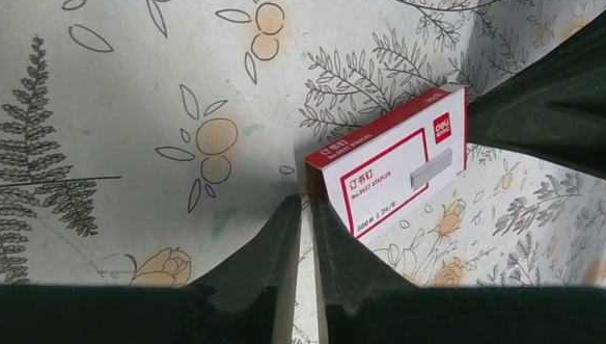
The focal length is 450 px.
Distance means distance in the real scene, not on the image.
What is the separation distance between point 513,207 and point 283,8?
186 mm

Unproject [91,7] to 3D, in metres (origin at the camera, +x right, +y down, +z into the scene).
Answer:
(-0.047, -0.037, 0.099)

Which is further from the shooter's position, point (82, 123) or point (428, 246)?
point (428, 246)

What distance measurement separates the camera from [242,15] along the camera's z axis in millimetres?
120

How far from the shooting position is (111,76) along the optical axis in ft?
0.348

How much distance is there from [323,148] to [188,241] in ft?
0.170

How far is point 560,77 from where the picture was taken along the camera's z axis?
15.8cm

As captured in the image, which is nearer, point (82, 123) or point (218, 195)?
point (82, 123)

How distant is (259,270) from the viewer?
8.7 cm

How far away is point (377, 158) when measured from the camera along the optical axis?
0.496ft

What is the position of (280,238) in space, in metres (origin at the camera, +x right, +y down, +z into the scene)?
(-0.005, 0.016, 0.108)

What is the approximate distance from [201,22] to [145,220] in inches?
2.17

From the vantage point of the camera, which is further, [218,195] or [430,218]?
[430,218]

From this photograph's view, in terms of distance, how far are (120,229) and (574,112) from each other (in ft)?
0.529

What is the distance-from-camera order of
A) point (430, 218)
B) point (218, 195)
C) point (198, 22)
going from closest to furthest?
point (198, 22)
point (218, 195)
point (430, 218)

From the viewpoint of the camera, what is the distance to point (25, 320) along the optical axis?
0.108 feet

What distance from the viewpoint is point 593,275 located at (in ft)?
1.228

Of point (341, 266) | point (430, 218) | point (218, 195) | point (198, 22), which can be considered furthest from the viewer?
point (430, 218)

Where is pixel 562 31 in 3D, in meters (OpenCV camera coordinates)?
(0.135, -0.073, 0.223)

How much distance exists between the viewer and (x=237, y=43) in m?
0.122

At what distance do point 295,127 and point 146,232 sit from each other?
0.054 meters

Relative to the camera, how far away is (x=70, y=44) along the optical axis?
9.9 cm
